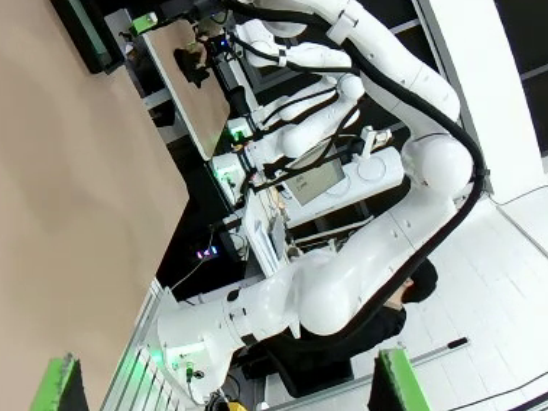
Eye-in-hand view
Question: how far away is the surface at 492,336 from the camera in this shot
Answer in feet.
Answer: 11.3

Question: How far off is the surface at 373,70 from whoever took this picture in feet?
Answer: 2.9

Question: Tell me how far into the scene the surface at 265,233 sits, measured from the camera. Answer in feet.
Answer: 8.0

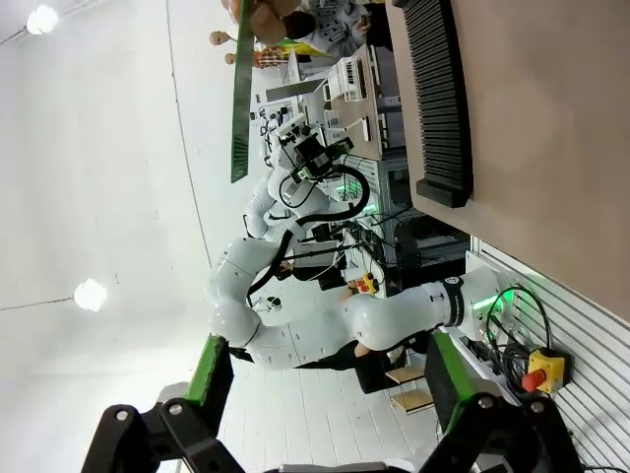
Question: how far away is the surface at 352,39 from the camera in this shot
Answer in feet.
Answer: 6.8

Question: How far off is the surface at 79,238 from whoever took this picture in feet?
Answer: 14.3

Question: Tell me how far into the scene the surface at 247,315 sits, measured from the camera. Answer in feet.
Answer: 2.7

